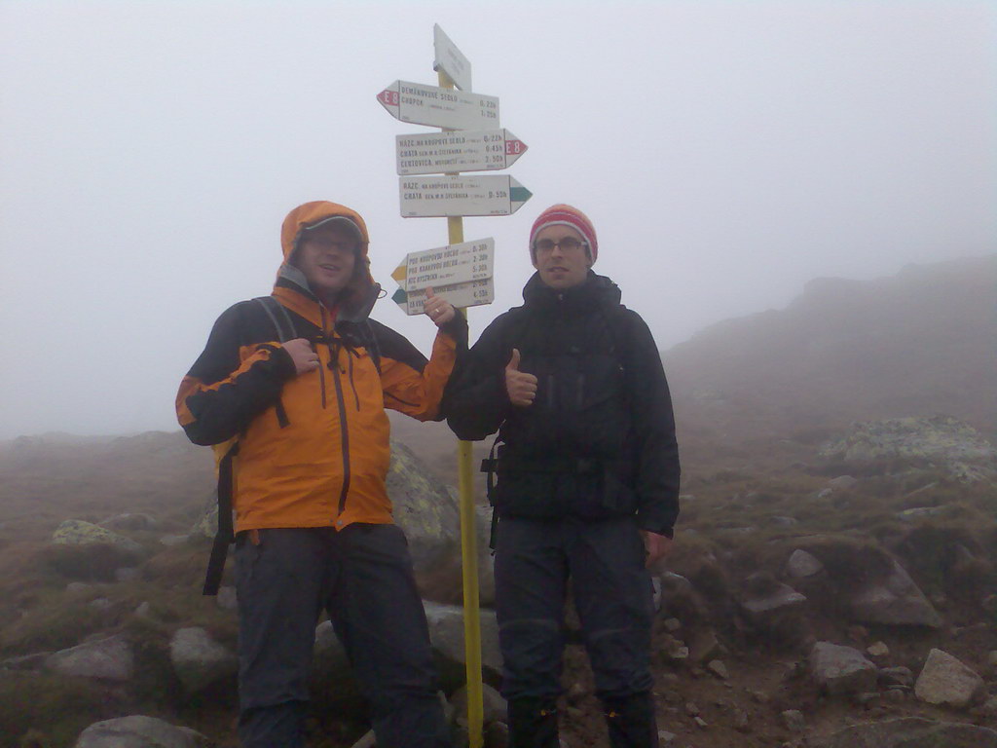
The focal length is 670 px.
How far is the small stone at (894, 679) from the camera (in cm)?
608.6
